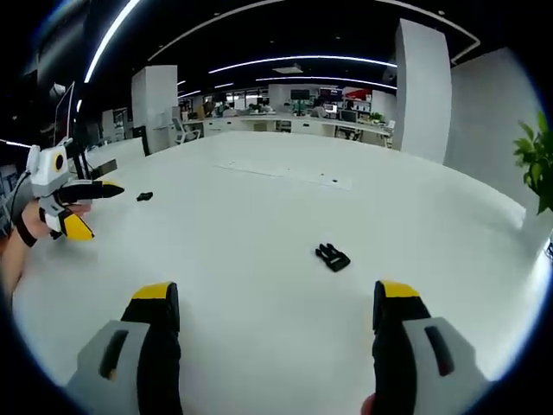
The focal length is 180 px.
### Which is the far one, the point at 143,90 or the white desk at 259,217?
the point at 143,90

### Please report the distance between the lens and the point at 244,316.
10.5 centimeters

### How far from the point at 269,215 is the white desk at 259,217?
1.2 centimeters

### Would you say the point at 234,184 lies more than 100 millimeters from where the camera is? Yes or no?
yes

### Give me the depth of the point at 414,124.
142.2 centimeters

